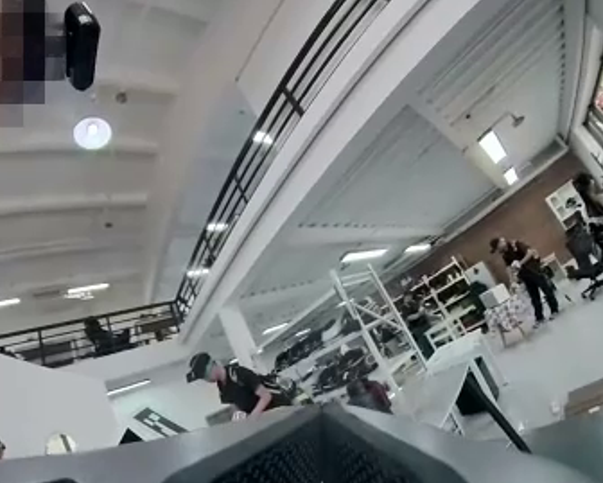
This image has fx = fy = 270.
Q1. distance from camera to the point at column 533, row 376 in meters? Number only.
A1. 2.08

Q2. Please give distance of the point at column 505, row 361 from the point at column 533, row 376. (in meters) Number only.
A2. 0.98

Q3. does the point at column 505, row 361 sit closer to the lens than the point at column 119, row 361 does
(Y/N)
A3. Y

